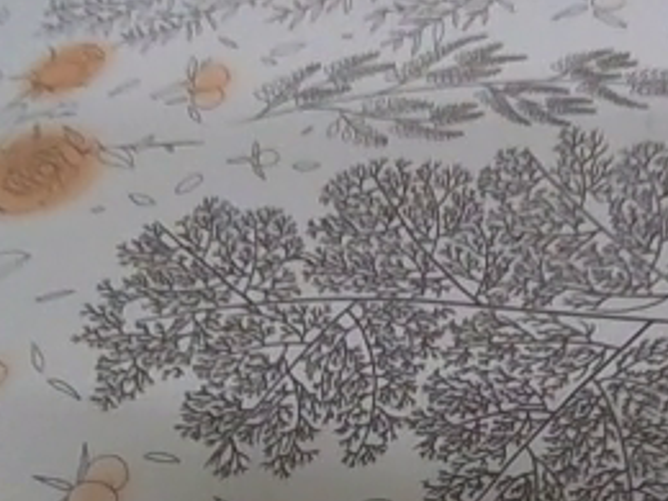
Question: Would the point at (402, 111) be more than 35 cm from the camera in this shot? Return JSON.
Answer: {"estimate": false}

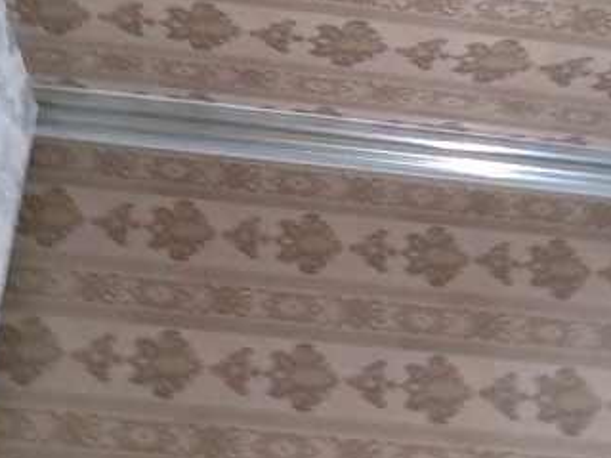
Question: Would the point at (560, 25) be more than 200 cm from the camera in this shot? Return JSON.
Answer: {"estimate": false}

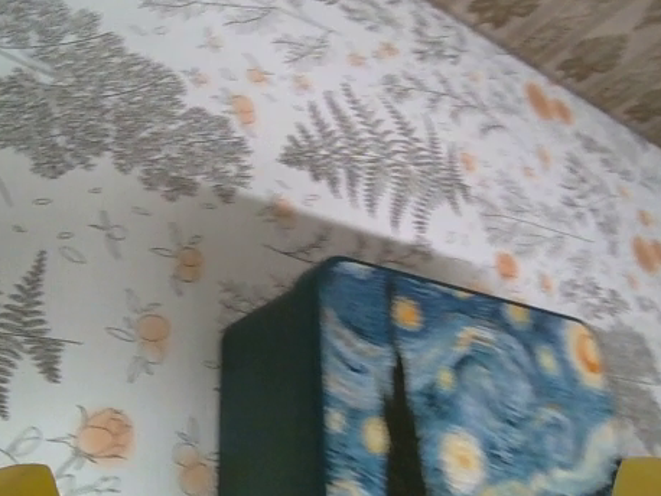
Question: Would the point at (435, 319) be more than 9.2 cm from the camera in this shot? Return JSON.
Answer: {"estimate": true}

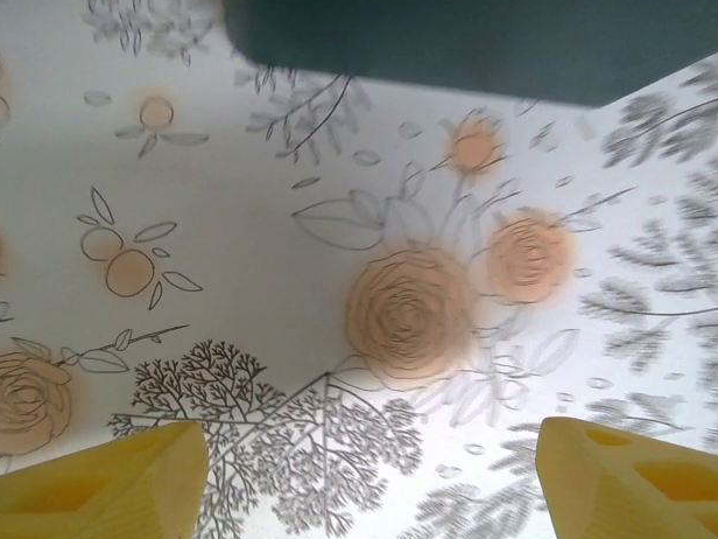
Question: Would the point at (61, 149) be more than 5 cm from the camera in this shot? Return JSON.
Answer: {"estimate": true}

